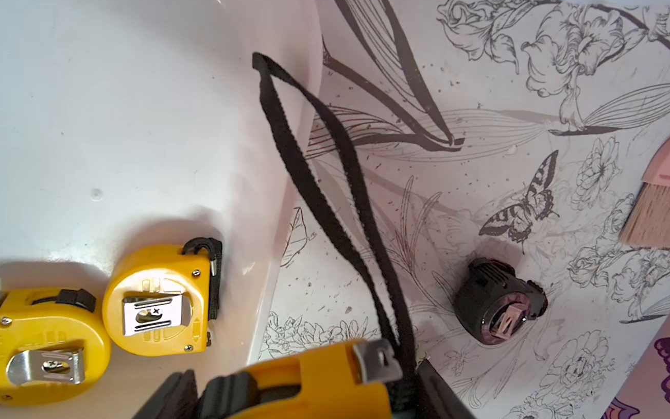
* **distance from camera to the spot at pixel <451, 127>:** 0.245 meters
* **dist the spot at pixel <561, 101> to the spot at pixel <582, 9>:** 0.059 meters
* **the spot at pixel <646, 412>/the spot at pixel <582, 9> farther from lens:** the spot at pixel <646, 412>
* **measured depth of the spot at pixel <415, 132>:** 0.236 meters
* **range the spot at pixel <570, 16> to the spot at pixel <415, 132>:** 0.138 meters
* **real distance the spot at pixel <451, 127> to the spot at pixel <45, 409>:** 0.286 meters
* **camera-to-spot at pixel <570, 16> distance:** 0.254 meters
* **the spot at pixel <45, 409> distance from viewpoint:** 0.173 meters
